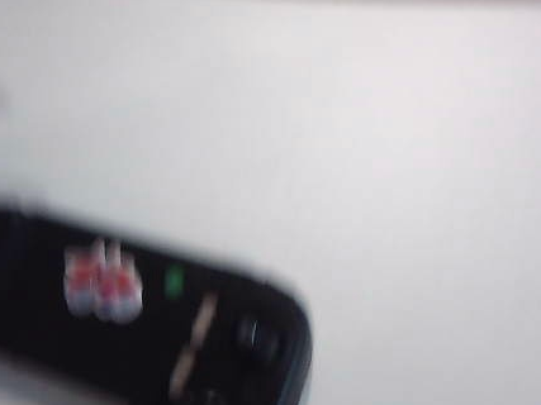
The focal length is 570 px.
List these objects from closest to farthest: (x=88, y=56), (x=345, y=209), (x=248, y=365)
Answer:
(x=248, y=365) → (x=345, y=209) → (x=88, y=56)

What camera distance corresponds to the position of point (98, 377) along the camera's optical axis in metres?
0.269

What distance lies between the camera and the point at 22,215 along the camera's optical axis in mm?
318

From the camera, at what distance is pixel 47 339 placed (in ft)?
0.930

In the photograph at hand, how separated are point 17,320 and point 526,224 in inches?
10.12

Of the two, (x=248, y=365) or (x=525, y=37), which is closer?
(x=248, y=365)

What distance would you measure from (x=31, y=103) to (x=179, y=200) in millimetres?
137

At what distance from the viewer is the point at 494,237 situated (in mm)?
284

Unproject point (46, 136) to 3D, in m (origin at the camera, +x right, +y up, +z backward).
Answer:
(-0.145, 0.043, -0.371)

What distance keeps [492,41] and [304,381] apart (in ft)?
0.692

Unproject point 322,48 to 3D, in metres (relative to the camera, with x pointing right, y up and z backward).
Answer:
(0.031, 0.093, -0.348)

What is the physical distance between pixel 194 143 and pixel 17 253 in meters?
0.116

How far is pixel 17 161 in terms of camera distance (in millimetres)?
369

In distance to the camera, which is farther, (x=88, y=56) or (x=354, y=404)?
(x=88, y=56)

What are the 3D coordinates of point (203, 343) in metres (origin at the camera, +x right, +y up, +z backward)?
(-0.031, -0.065, -0.265)

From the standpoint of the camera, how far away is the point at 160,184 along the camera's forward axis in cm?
33.8

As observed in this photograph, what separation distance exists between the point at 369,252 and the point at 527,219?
0.077m

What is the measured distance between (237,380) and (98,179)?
16.5 cm

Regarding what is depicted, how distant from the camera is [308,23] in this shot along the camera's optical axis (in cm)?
35.7

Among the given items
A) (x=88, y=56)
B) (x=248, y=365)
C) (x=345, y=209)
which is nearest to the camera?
(x=248, y=365)

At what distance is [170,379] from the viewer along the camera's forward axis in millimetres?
261

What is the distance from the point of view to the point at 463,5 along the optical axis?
0.337 metres

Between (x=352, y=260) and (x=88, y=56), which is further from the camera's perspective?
(x=88, y=56)
